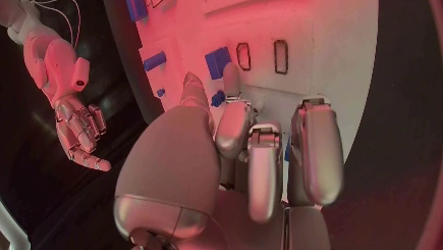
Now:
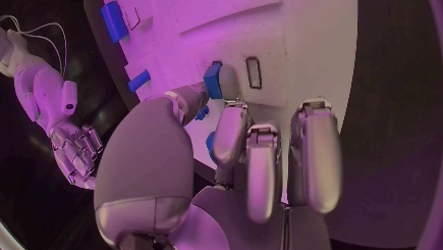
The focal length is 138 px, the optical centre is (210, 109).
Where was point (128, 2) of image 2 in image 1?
out of view
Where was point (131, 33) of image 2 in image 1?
[151, 12]
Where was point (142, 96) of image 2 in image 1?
[153, 80]
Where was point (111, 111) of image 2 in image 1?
[116, 100]
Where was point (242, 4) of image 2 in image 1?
out of view
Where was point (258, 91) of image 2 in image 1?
[283, 76]
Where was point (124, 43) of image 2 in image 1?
[141, 24]
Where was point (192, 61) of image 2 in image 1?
[216, 43]
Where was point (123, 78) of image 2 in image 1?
[135, 61]
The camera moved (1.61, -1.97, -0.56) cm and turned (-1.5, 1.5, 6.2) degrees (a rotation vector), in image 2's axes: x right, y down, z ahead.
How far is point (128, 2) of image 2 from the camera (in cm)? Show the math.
Same point in image 1: out of view, so can't triangulate
Depth ≈ 14.4 cm
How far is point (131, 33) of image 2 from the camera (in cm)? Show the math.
Same point in image 1: (151, 12)
Lens distortion: too large to triangulate
Depth ≈ 21.2 cm
